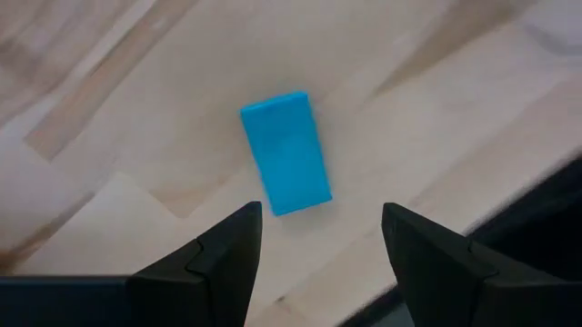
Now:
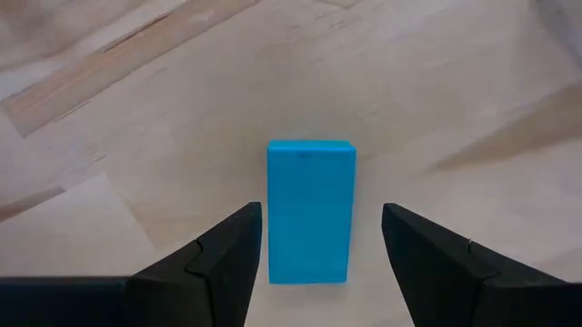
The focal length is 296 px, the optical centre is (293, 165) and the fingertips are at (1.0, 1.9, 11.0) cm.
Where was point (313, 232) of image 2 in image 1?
[292, 164]
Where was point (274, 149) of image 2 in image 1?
[245, 112]
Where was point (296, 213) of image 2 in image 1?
[275, 154]
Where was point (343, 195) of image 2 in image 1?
[307, 130]
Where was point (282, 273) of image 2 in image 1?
[282, 205]
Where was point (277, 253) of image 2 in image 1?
[274, 190]
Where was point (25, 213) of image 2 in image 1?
[69, 223]
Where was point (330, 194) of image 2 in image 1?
[297, 132]
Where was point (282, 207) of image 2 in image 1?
[266, 154]
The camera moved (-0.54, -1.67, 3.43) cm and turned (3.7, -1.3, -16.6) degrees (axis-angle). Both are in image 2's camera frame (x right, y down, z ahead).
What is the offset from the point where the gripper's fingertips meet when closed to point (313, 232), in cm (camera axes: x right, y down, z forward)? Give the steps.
Match in image 1: (292, 164)
Lens distortion: small
With the camera's turn undone = (292, 164) rotated by (-3.7, 1.3, 16.6) degrees = (296, 184)
Disparity in y = 184 − 232 = -48 px
Pixels from centre = 184 − 165 = 19 px
Depth = (focal length × move down − pixels from centre × move ahead) / disparity = (296 × (-1.67) − 19 × 3.43) / (-48) = (-494.32 − 65.17) / (-48) = -559.49 / (-48) = 11.7 cm
Right of the camera = (x − centre x) × depth / focal length = (313 − 293) × 11.7 / 296 = 0.8 cm
Down from the camera = (y − centre y) × depth / focal length = (232 − 165) × 11.7 / 296 = 2.6 cm
From the fingertips = (right, down, depth) − fingertips = (0.8, 2.6, 11.7) − (1.0, 1.9, 11.0) = (-0.2, 0.7, 0.7) cm
Between the fingers? yes
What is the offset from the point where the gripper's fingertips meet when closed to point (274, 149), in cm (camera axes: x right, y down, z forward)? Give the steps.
Match in image 1: (245, 112)
Lens distortion: small
With the camera's turn undone = (245, 112) rotated by (-3.7, 1.3, 16.6) degrees = (266, 121)
Disparity in y = 121 − 149 = -28 px
Pixels from centre = 121 − 165 = -44 px
Depth = (focal length × move down − pixels from centre × move ahead) / disparity = (296 × (-1.67) − (-44) × 3.43) / (-28) = (-494.32 − (-150.92)) / (-28) = -343.4 / (-28) = 12.3 cm
Right of the camera = (x − centre x) × depth / focal length = (274 − 293) × 12.3 / 296 = -0.8 cm
Down from the camera = (y − centre y) × depth / focal length = (149 − 165) × 12.3 / 296 = -0.7 cm
From the fingertips = (right, down, depth) − fingertips = (-0.8, -0.7, 12.3) − (1.0, 1.9, 11.0) = (-1.8, -2.6, 1.3) cm
Between the fingers? no
